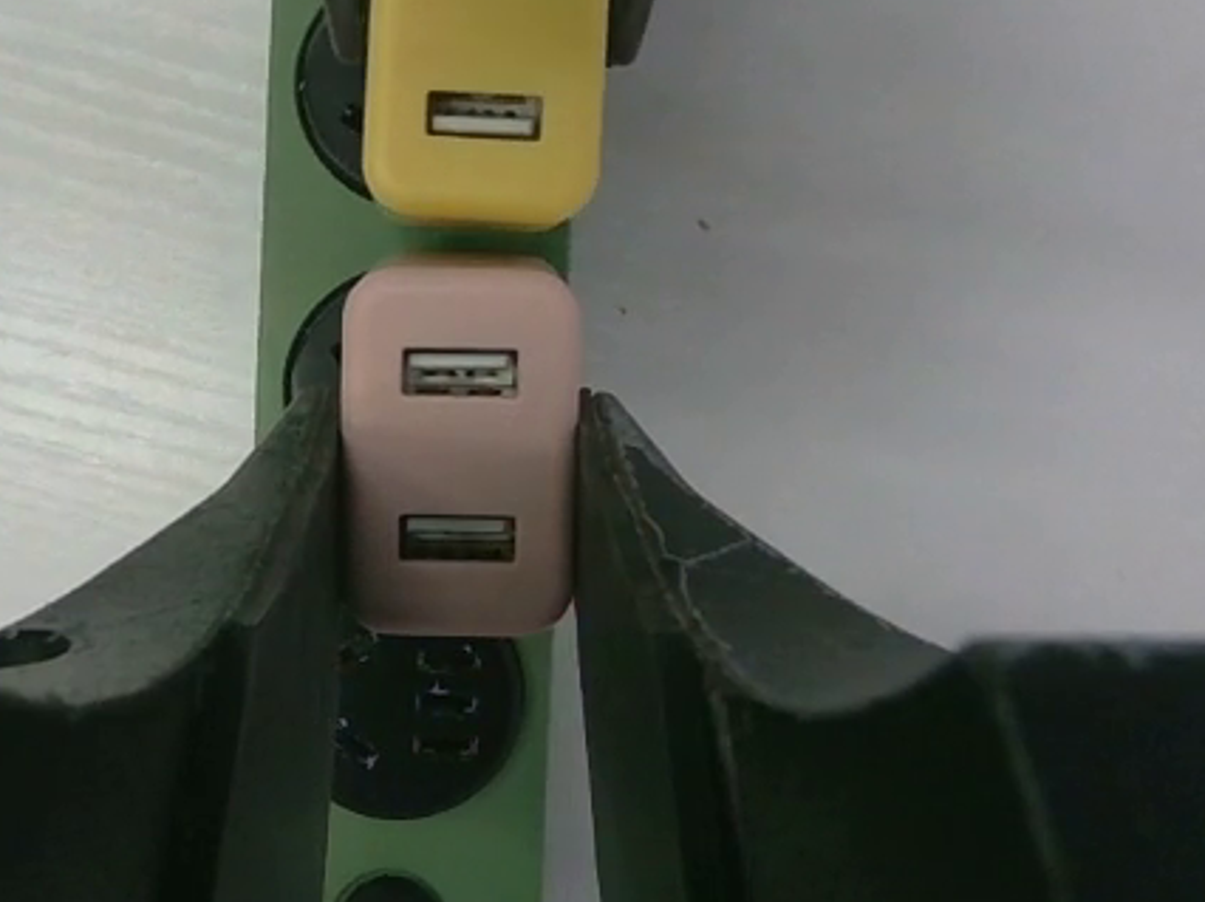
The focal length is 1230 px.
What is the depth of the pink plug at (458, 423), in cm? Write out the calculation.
Physical span ≈ 4.1 cm
Endpoints: (452, 633), (464, 257)
Span in pixels = √((464 − 452)² + (633 − 257)²) = 376 px
Distance from the camera = focal length × physical span / span in pixels = 1230 × 4.1 / 376 = 13.4 cm
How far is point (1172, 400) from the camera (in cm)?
22.0
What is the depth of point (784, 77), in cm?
21.3
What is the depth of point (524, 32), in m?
0.129
